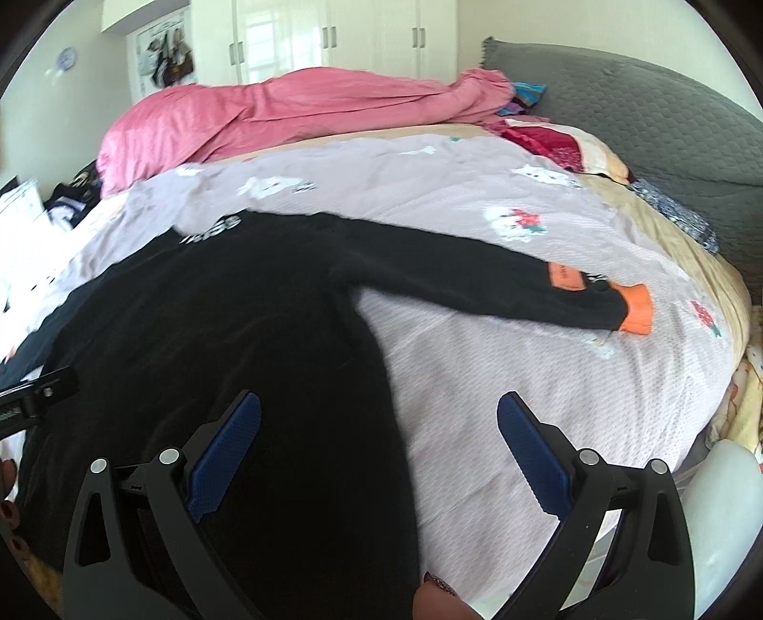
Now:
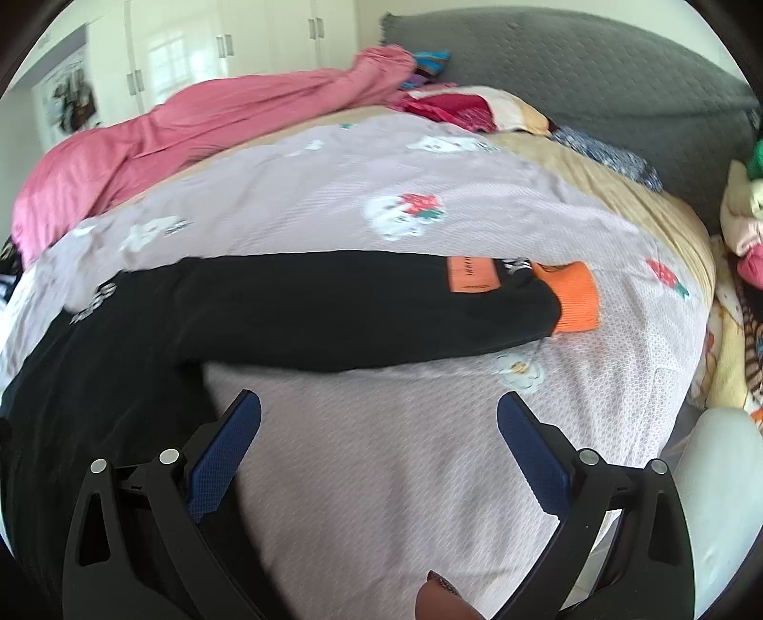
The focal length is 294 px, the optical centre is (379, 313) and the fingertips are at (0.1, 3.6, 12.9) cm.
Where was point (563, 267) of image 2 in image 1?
[630, 287]
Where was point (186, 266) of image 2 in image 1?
[325, 219]
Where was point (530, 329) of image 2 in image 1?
[605, 319]
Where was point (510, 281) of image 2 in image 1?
[593, 286]
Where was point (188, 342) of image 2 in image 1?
[351, 271]
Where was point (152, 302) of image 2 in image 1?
[295, 238]
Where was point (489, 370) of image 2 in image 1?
[579, 338]
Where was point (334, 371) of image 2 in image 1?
[475, 314]
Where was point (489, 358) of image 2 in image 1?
[578, 331]
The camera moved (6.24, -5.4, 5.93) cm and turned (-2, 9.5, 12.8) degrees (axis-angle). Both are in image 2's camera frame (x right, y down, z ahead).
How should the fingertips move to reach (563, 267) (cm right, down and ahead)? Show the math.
Same point in image 1: (630, 287)
Lens distortion: too large to triangulate
Depth by eye ≈ 20.4 cm
Right of the camera ≈ 15.1 cm
Down from the camera ≈ -3.8 cm
Offset = (right, down, depth) - fingertips = (15.1, -3.8, 20.4) - (0.1, 3.6, 12.9) = (15.0, -7.4, 7.5) cm
Between the fingers? no
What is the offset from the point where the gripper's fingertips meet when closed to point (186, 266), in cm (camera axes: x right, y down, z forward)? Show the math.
Same point in image 1: (325, 219)
Lens distortion: too large to triangulate
Depth by eye ≈ 25.6 cm
Right of the camera ≈ -20.1 cm
Down from the camera ≈ -4.9 cm
Offset = (right, down, depth) - fingertips = (-20.1, -4.9, 25.6) - (0.1, 3.6, 12.9) = (-20.2, -8.5, 12.7) cm
Between the fingers? no
